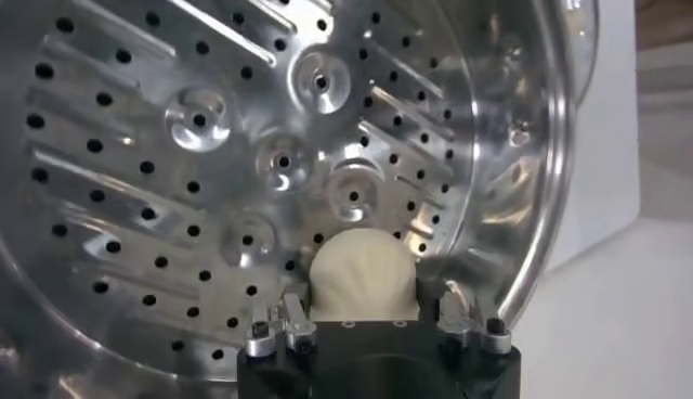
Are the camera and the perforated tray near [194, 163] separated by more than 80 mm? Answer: yes
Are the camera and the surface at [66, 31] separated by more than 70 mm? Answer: yes
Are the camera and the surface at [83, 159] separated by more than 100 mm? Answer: yes
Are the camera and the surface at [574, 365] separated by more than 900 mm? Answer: no
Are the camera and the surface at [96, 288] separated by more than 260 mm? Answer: no
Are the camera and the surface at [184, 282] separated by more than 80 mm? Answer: yes
